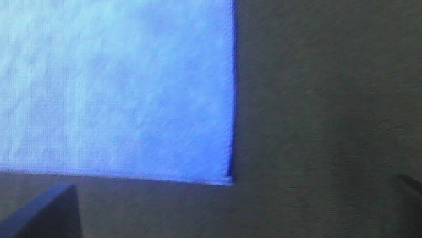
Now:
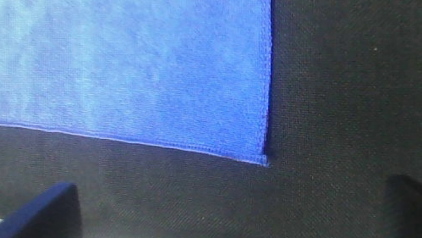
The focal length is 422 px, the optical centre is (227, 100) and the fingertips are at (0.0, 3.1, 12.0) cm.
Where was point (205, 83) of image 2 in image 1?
[180, 123]
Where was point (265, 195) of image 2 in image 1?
[228, 213]
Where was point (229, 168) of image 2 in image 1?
[199, 193]
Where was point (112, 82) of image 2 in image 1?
[99, 125]
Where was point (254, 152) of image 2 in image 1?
[220, 175]
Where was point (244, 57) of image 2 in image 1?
[213, 100]
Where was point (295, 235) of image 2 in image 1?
out of view
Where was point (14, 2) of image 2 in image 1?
[18, 61]
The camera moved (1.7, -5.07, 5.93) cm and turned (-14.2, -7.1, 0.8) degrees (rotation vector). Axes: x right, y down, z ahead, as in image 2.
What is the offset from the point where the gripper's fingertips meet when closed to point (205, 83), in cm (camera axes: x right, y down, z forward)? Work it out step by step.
Same point in image 1: (180, 123)
Lens distortion: small
With the camera's turn undone = (180, 123) rotated by (14.2, 7.1, -0.8) degrees = (232, 18)
Parallax in y = 18 - 83 = -65 px
Pixels from centre = 18 - 100 = -82 px
Depth = (focal length * move down - pixels from centre * move ahead) / parallax = (422 * (-5.07) - (-82) * 5.93) / (-65) = (-2139.54 - (-486.26)) / (-65) = -1653.28 / (-65) = 25.4 cm
Right of the camera = (x - centre x) * depth / focal length = (205 - 227) * 25.4 / 422 = -1.3 cm
Down from the camera = (y - centre y) * depth / focal length = (83 - 100) * 25.4 / 422 = -1.0 cm
Offset = (right, down, depth) - fingertips = (-1.3, -1.0, 25.4) - (0.0, 3.1, 12.0) = (-1.3, -4.1, 13.4) cm
If I closed now, would that point be between the fingertips? no
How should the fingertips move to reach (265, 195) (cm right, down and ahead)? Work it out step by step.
Same point in image 1: (228, 213)
Lens distortion: small
With the camera's turn undone = (228, 213) rotated by (14.2, 7.1, -0.8) degrees = (281, 106)
Parallax in y = 106 - 195 = -89 px
Pixels from centre = 106 - 100 = 6 px
Depth = (focal length * move down - pixels from centre * move ahead) / parallax = (422 * (-5.07) - 6 * 5.93) / (-89) = (-2139.54 - 35.58) / (-89) = -2175.12 / (-89) = 24.4 cm
Right of the camera = (x - centre x) * depth / focal length = (265 - 227) * 24.4 / 422 = 2.2 cm
Down from the camera = (y - centre y) * depth / focal length = (195 - 100) * 24.4 / 422 = 5.5 cm
Offset = (right, down, depth) - fingertips = (2.2, 5.5, 24.4) - (0.0, 3.1, 12.0) = (2.2, 2.4, 12.4) cm
If I closed now, would that point be between the fingertips? no
